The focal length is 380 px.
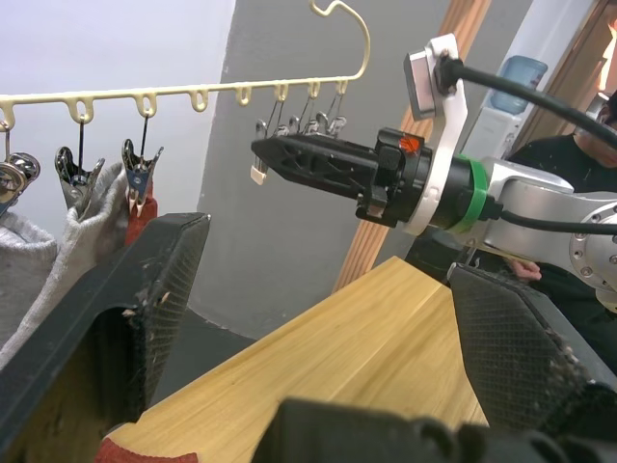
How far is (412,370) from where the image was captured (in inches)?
16.37

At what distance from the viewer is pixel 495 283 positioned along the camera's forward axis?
0.087 meters

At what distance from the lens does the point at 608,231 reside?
7.92 inches

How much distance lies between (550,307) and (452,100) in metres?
0.163

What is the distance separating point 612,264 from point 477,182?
0.308 feet

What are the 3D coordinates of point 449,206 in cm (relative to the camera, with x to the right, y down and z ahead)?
(8.6, -1.5, 23.1)

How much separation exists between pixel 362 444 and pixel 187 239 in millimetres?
53

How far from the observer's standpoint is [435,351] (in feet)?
1.460

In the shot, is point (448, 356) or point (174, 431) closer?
point (174, 431)

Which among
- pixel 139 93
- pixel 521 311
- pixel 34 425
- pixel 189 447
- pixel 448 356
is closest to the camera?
pixel 34 425

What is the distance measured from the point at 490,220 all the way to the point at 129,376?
0.230 meters

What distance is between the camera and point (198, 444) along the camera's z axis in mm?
302

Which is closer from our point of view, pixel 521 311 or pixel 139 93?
pixel 521 311

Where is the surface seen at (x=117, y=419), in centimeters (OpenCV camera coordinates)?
(-3.6, 3.5, 6.9)

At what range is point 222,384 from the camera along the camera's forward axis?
0.363 meters

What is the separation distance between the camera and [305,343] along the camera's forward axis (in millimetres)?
440

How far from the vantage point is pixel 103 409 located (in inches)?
2.55

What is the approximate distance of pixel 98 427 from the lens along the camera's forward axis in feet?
0.212

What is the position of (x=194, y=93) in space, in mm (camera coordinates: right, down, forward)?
(-64, -77, 209)

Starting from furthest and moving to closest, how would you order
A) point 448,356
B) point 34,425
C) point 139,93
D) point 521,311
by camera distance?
1. point 448,356
2. point 139,93
3. point 521,311
4. point 34,425

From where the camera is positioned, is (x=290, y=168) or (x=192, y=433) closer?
(x=290, y=168)

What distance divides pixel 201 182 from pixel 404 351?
86.1 cm

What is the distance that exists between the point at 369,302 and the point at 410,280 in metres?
0.095
